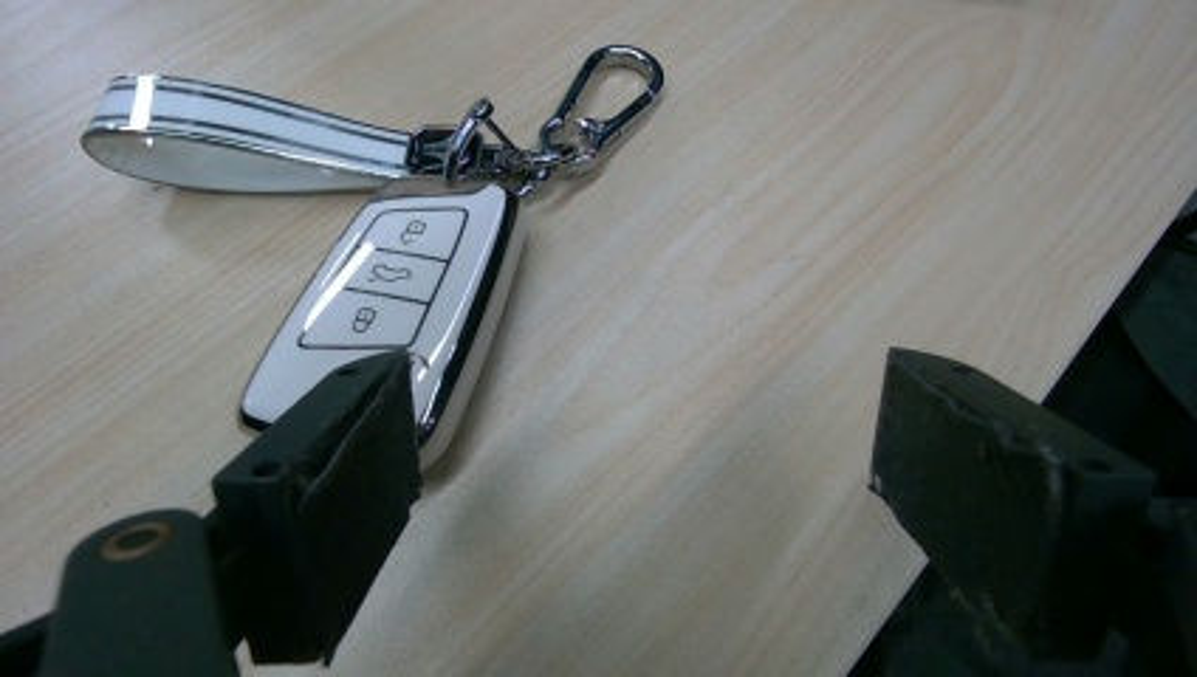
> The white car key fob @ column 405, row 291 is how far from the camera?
11.7 cm
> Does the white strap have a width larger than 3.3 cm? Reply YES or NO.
NO
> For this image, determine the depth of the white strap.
13.2 cm
